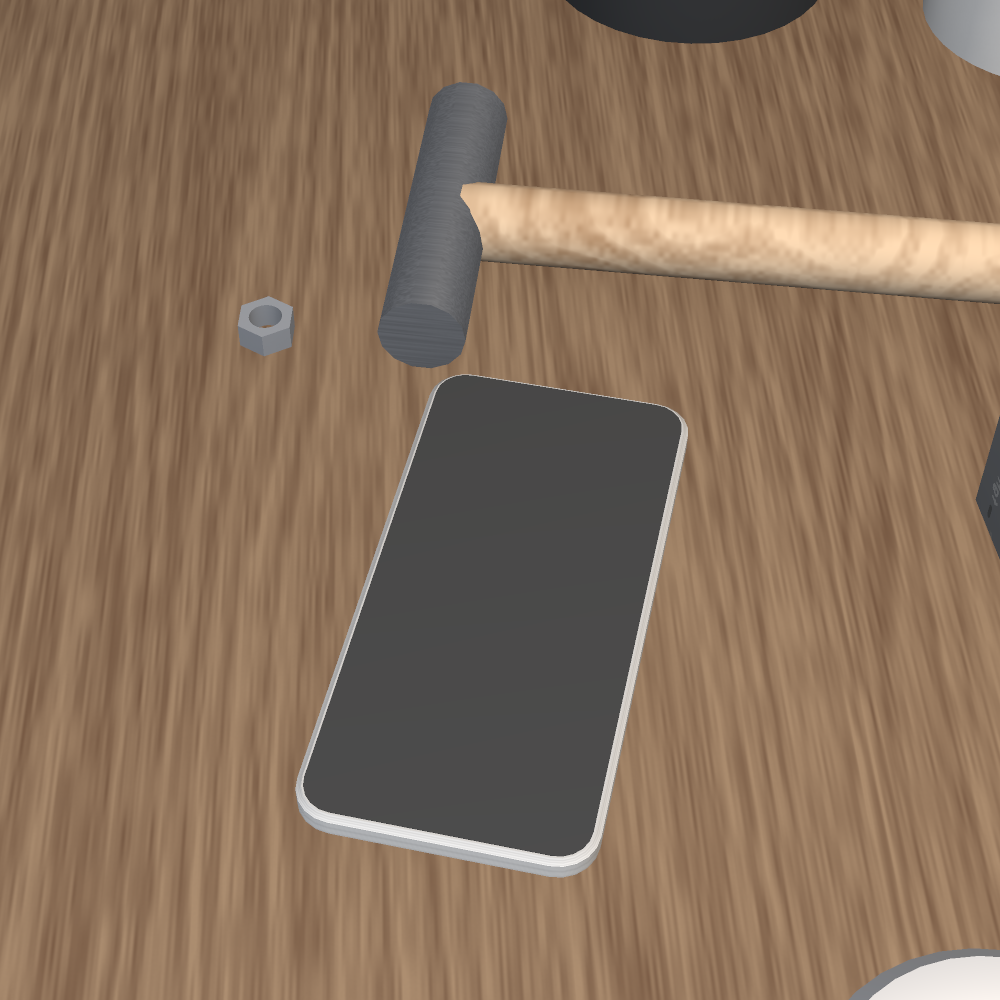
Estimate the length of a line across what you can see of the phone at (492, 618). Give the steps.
True size: about 7.8 cm
Opposite edges: (362, 590), (642, 651)
Size in pixels = sqrt((642 - 362)^2 + (651 - 590)^2) = 287 px
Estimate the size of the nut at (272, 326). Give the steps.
True size: about 1.7 cm
Opposite edges: (238, 326), (294, 326)
Size in pixels = 294 - 238 = 56 px
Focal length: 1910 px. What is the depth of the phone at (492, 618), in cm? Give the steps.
Depth = focal length * true size / size in pixels = 1910 * 7.8 / 287 = 51.9 cm
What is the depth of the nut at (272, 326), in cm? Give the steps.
Depth = focal length * true size / size in pixels = 1910 * 1.7 / 56 = 58.0 cm
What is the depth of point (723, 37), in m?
0.701
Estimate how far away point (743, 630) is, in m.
0.522
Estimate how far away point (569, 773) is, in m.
0.481
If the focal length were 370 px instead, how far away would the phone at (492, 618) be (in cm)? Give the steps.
Depth = focal length * true size / size in pixels = 370 * 7.8 / 287 = 10.1 cm
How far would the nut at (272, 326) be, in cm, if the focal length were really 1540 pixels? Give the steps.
Depth = focal length * true size / size in pixels = 1540 * 1.7 / 56 = 46.8 cm
